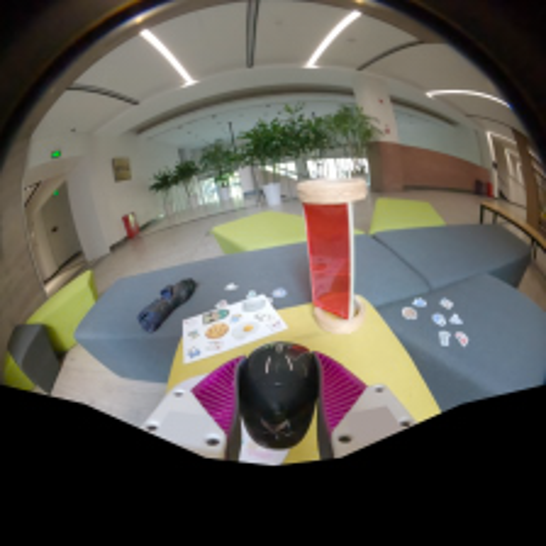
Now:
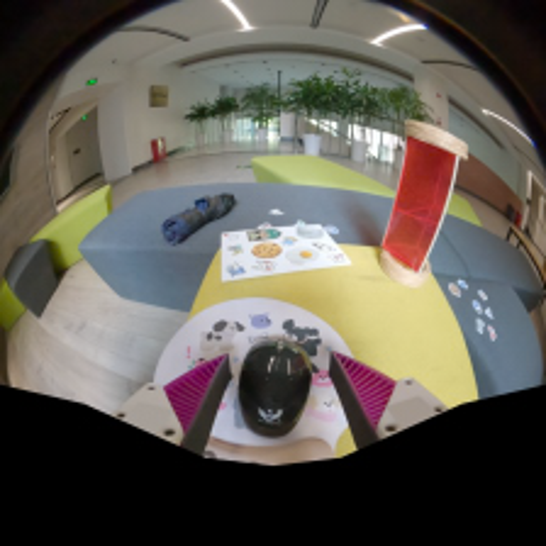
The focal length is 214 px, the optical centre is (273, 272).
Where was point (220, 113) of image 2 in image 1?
[182, 178]
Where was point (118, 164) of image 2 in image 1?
[95, 243]
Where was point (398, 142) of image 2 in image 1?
[354, 166]
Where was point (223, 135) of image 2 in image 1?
[189, 201]
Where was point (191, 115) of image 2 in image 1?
[155, 185]
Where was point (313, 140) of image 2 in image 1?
[272, 189]
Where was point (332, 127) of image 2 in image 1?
[289, 170]
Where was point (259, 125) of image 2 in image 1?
[221, 184]
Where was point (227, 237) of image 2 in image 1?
[187, 324]
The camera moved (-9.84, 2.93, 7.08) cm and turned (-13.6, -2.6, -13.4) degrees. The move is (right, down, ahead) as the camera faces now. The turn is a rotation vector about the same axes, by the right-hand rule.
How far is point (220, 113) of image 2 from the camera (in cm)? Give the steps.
In image 1: (182, 178)
Lens distortion: too large to triangulate
Estimated depth: about 466.0 cm
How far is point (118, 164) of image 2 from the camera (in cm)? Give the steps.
In image 1: (95, 243)
Lens distortion: too large to triangulate
Estimated depth: about 321.2 cm
